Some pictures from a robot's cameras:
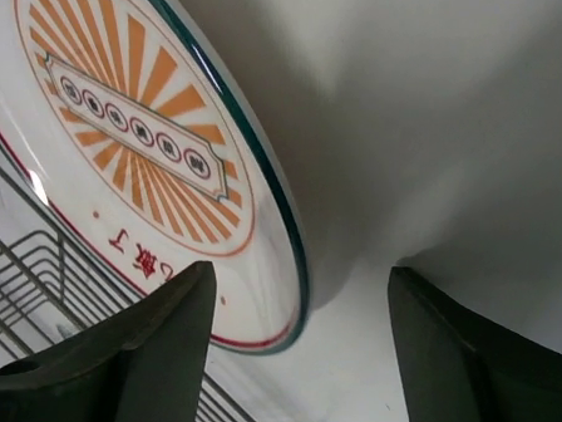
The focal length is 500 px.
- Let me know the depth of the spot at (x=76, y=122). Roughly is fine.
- 0.22 m
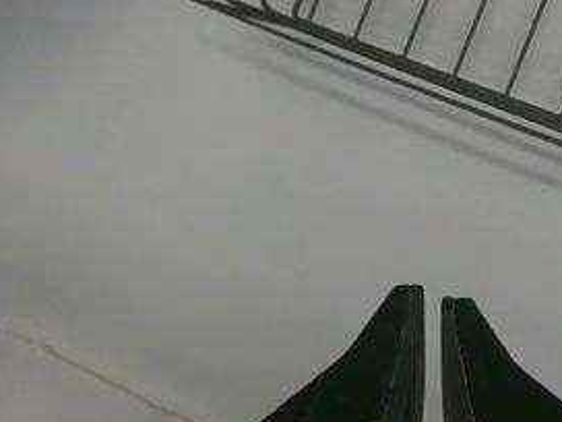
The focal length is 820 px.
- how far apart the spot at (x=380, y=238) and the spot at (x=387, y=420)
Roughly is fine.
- 0.36 m
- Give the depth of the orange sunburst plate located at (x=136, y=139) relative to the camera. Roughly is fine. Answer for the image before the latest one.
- 0.19 m
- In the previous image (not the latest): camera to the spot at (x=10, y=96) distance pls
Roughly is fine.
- 0.25 m
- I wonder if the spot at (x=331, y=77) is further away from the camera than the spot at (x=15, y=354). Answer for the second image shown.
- no
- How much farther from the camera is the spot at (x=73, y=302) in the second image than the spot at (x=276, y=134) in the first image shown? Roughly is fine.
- 0.39 m
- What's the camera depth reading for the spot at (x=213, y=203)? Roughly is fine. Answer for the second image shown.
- 0.49 m
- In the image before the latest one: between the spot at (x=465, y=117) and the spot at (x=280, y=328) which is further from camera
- the spot at (x=280, y=328)
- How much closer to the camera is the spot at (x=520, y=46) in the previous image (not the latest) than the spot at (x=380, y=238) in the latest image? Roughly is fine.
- 0.36 m
